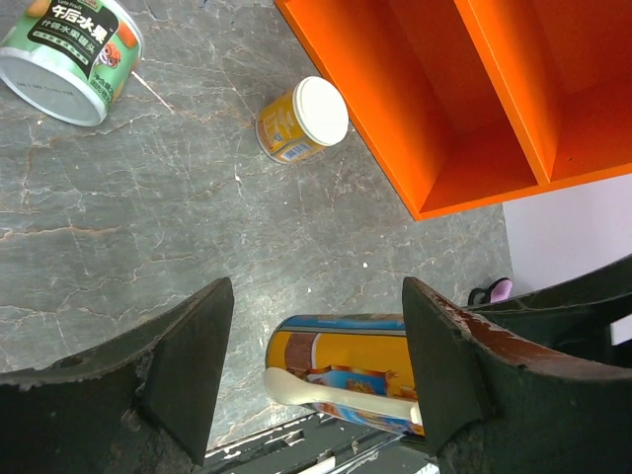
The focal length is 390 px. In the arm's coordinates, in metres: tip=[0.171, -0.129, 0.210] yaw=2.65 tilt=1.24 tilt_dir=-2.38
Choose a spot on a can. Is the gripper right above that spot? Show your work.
Can: at (306, 120)
Going straight down, the gripper lands at: (141, 310)
Offset right in the image ≈ 0.104 m
Offset up in the image ≈ 0.169 m
Image right, in the arm's axes = (cos(yaw), sin(yaw)) = (cos(2.65), sin(2.65)) = (-0.882, 0.472)
Image up, in the arm's axes = (-sin(yaw), cos(yaw)) = (-0.472, -0.882)
Move = offset right * image right + offset up * image up = 0.104 * (-0.882, 0.472) + 0.169 * (-0.472, -0.882) = (-0.171, -0.100) m
New position = tip + move = (0.171, -0.129) + (-0.171, -0.100) = (0.000, -0.229) m
Length of the move = sqrt((-0.171)^2 + (-0.100)^2) = 0.198 m
Lined up (within 0.02 m)? 0.198 >= 0.02, so no
